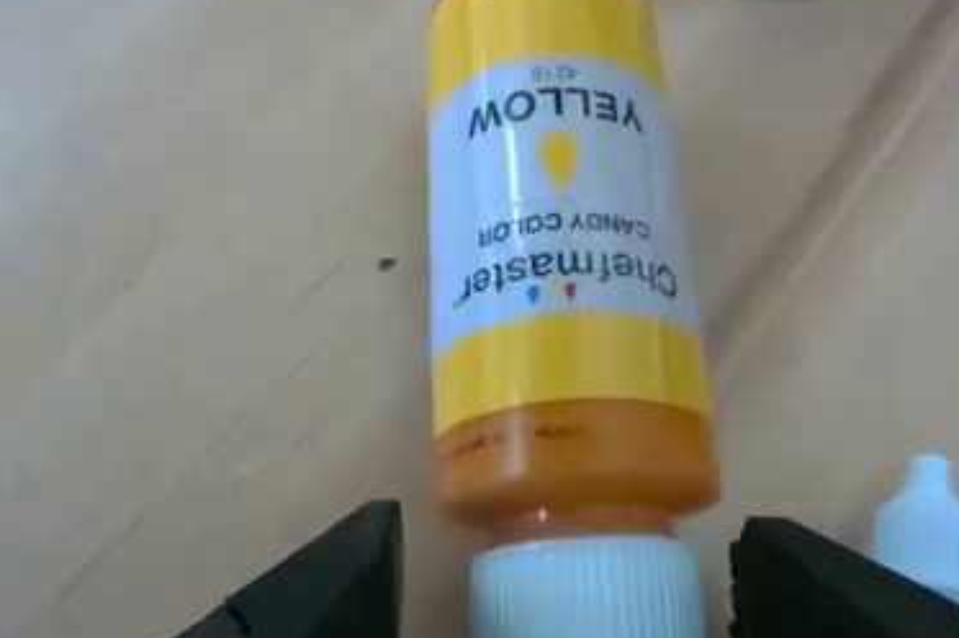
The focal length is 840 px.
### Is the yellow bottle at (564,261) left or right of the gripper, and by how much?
Roughly 0.3 centimeters left.

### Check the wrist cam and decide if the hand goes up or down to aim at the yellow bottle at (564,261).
Up, in the image.

